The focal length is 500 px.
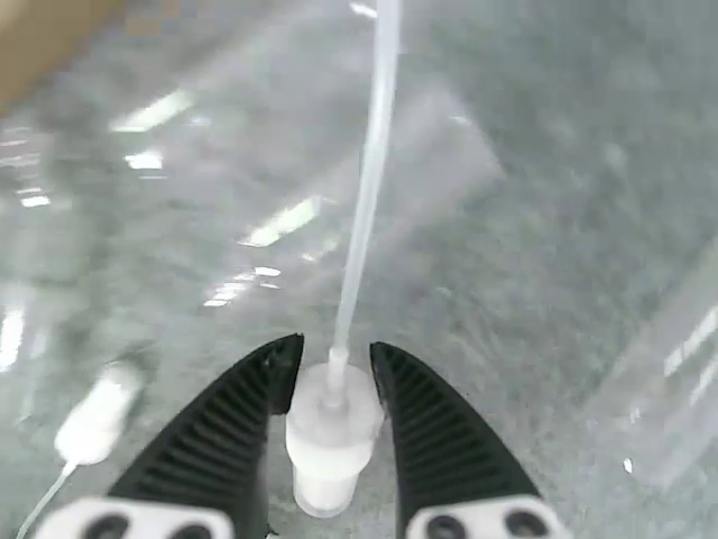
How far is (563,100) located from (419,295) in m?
0.091

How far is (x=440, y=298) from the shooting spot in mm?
209

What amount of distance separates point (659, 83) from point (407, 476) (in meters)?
0.166

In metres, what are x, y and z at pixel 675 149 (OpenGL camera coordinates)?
(0.113, 0.044, -0.187)

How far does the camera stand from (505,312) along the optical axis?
212mm

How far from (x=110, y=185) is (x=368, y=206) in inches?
3.91

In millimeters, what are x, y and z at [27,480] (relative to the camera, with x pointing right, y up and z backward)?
(-166, -102, -245)

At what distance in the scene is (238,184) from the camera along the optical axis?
0.194m

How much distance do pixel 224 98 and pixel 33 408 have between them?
0.547ft

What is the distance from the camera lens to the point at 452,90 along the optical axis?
18.0cm

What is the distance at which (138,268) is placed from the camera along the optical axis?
206 millimetres

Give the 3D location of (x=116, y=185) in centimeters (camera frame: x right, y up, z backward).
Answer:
(-9.7, 3.2, -19.5)

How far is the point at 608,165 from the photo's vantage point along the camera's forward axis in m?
0.189

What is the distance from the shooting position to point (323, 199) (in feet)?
0.642

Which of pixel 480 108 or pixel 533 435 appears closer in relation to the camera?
pixel 480 108

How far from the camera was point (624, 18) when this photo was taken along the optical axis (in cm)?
17.2

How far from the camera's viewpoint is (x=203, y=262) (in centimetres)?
20.5

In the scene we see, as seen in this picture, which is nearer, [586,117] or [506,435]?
[586,117]

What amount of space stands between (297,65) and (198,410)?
127 millimetres

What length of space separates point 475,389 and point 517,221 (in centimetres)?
7.8

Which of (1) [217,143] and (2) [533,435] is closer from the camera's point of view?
(1) [217,143]
